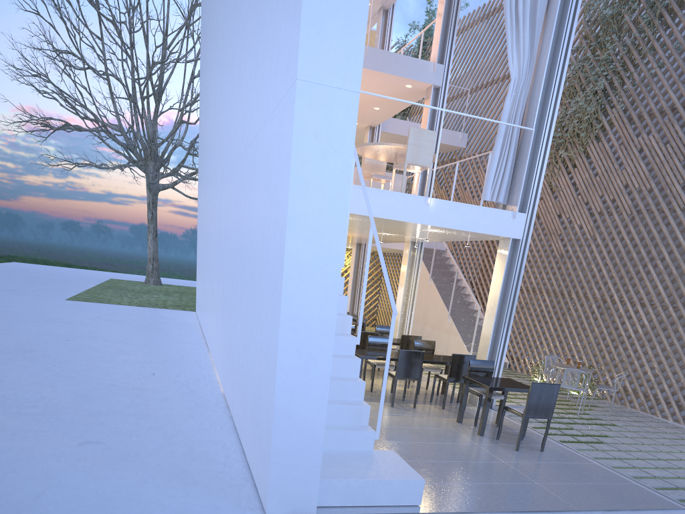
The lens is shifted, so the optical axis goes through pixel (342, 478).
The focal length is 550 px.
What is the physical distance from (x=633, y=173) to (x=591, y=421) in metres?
2.52

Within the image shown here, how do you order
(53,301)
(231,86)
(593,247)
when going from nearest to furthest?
(231,86), (593,247), (53,301)

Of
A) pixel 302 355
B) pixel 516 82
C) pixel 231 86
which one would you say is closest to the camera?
pixel 302 355

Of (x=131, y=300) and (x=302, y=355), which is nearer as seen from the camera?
(x=302, y=355)

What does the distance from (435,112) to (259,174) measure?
12.6 ft

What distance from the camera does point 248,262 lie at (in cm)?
258

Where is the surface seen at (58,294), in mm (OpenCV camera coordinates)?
(-4659, -3022, 9031)

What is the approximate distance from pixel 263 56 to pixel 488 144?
576cm

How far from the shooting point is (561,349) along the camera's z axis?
230 inches

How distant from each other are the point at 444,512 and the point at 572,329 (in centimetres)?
426

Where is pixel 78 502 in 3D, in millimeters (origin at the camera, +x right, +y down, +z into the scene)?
(-963, 87, 2009)

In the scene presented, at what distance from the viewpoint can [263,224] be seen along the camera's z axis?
2159 mm

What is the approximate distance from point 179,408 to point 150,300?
7463 millimetres

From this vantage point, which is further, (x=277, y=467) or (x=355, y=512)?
(x=355, y=512)

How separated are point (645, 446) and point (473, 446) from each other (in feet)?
4.50

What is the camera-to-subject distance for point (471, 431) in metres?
3.59

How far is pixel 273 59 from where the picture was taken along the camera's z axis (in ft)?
6.36

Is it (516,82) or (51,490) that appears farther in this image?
(516,82)

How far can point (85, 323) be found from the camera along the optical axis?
20.5 feet

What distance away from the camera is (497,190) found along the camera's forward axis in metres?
3.83

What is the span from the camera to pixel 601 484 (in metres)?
2.86

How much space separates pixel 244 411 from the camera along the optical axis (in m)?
2.71

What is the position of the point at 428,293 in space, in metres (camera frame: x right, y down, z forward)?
(1.12, -2.40, 7.15)
